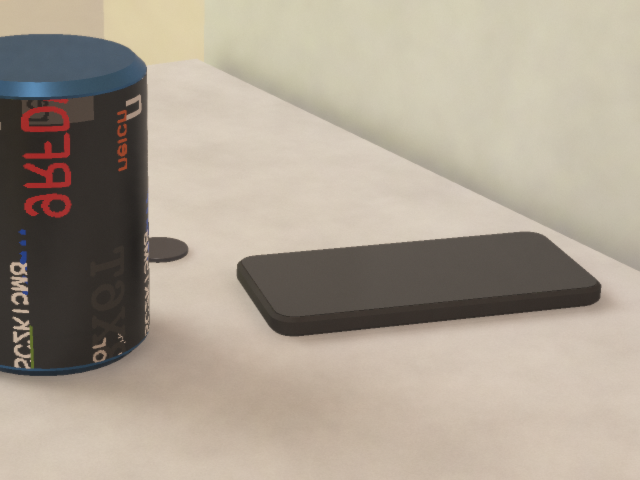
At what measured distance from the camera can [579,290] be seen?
649 mm

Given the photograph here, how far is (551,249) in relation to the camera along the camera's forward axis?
688 millimetres

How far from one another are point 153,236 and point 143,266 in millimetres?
122

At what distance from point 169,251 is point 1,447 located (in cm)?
17.7

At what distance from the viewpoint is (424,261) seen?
671mm

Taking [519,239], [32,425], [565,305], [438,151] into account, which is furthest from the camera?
[438,151]

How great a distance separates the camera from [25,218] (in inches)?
21.78

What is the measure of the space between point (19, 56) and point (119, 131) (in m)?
0.048

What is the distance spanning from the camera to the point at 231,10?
3.183 ft

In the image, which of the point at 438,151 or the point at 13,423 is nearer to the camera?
the point at 13,423

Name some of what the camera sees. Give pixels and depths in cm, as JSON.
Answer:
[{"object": "phone", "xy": [413, 283], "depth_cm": 64.9}]

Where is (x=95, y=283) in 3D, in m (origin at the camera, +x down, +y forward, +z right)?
(0.015, 0.569, -0.080)

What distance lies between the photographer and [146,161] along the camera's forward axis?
582 mm

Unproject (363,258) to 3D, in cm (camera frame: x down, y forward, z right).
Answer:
(0.8, 67.2, 1.8)

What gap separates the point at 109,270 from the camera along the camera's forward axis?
0.572 metres

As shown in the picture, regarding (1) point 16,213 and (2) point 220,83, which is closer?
(1) point 16,213

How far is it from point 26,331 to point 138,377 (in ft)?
0.144

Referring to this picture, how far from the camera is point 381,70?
2.781ft
